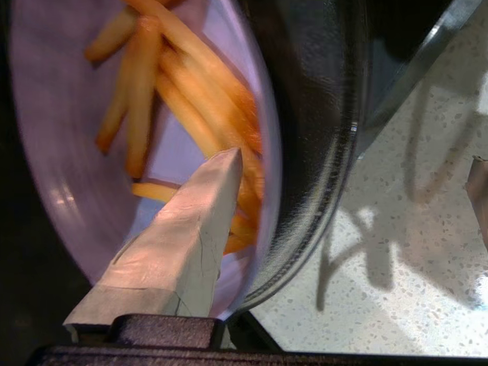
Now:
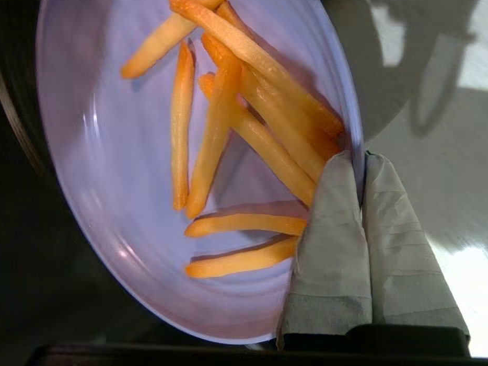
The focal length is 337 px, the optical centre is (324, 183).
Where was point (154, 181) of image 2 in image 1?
hidden
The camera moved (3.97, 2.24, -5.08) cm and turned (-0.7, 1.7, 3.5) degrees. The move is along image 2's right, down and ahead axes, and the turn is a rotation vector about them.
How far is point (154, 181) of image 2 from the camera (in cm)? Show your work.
Match in image 1: hidden, so can't triangulate
Depth by eye ≈ 20.7 cm
